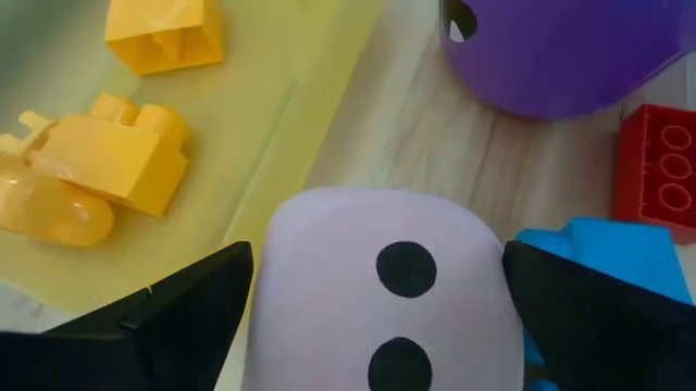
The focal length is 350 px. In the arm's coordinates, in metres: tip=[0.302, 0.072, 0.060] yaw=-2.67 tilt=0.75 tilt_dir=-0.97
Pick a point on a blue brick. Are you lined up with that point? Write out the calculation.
Blue brick: at (593, 244)
Where the gripper would land if lowered straight down: (382, 259)
Error right in the image ≈ 0.085 m
Error up in the image ≈ 0.013 m
Image right, in the arm's axes = (cos(yaw), sin(yaw)) = (cos(-2.67), sin(-2.67)) = (-0.891, -0.454)
Image up, in the arm's axes = (-sin(yaw), cos(yaw)) = (0.454, -0.891)
Move = error right × image right + error up × image up = 0.085 × (-0.891, -0.454) + 0.013 × (0.454, -0.891) = (-0.070, -0.050) m
Goal = tip + move = (0.302, 0.072) + (-0.070, -0.050) = (0.232, 0.022) m
Length of the move = √((-0.070)² + (-0.050)²) = 0.086 m
Lined up (within 0.02 m)? 0.086 ≥ 0.02, so no
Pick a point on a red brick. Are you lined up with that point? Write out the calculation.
Red brick: at (658, 168)
Where the gripper would land if lowered straight down: (382, 259)
Error right in the image ≈ 0.130 m
Error up in the image ≈ 0.052 m
Image right, in the arm's axes = (cos(yaw), sin(yaw)) = (cos(-2.67), sin(-2.67)) = (-0.891, -0.454)
Image up, in the arm's axes = (-sin(yaw), cos(yaw)) = (0.454, -0.891)
Move = error right × image right + error up × image up = 0.130 × (-0.891, -0.454) + 0.052 × (0.454, -0.891) = (-0.092, -0.105) m
Goal = tip + move = (0.302, 0.072) + (-0.092, -0.105) = (0.210, -0.033) m
Length of the move = √((-0.092)² + (-0.105)²) = 0.140 m
Lined up (within 0.02 m)? 0.140 ≥ 0.02, so no
